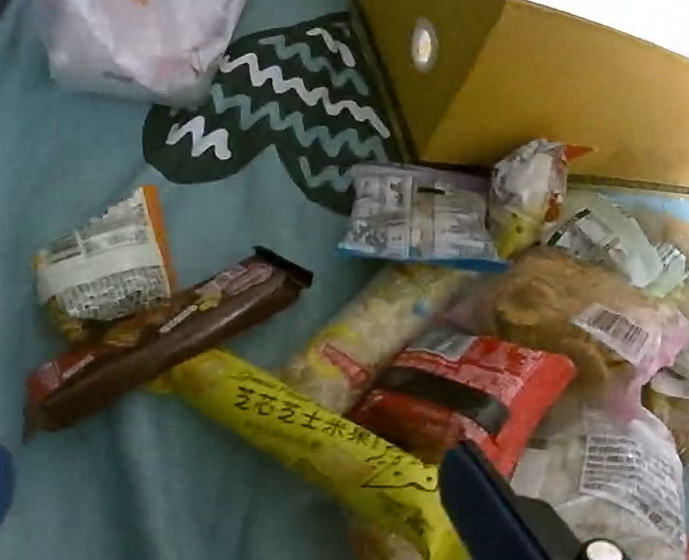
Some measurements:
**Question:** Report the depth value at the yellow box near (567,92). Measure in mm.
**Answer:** 222 mm

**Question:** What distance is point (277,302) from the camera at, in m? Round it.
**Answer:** 0.22 m

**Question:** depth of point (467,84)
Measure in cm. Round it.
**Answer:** 21 cm

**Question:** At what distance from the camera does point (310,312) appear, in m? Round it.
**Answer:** 0.23 m

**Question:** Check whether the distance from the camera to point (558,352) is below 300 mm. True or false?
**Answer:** True

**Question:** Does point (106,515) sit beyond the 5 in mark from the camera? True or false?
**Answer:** True

